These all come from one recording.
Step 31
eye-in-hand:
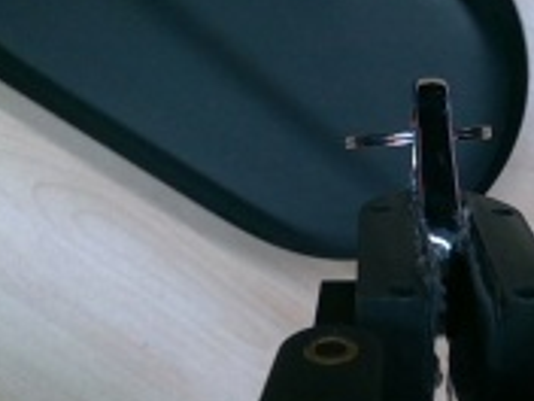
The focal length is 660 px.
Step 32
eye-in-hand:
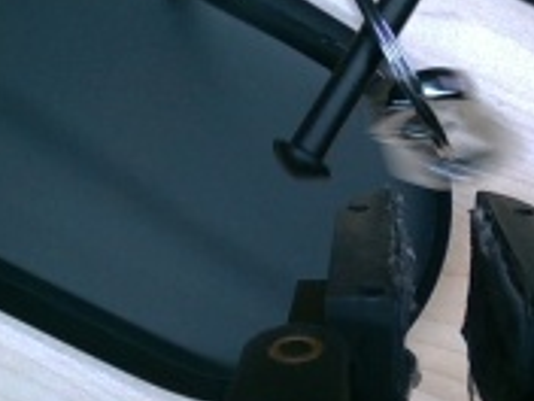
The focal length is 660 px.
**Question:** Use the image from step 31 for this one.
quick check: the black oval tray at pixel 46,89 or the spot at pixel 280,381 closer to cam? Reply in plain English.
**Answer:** That's the spot at pixel 280,381.

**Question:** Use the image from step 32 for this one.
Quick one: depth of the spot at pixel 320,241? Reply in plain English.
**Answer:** I'd say 27.6 cm.

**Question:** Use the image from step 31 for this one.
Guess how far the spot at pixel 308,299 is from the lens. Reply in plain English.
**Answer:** 29.8 cm or so.

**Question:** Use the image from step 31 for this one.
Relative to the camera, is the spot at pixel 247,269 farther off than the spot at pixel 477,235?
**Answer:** yep

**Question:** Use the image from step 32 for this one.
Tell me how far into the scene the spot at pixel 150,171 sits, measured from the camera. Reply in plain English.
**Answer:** Estimated at 28.4 cm.

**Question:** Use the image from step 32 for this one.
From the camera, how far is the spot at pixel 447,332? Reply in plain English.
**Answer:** Maybe 27.2 cm.

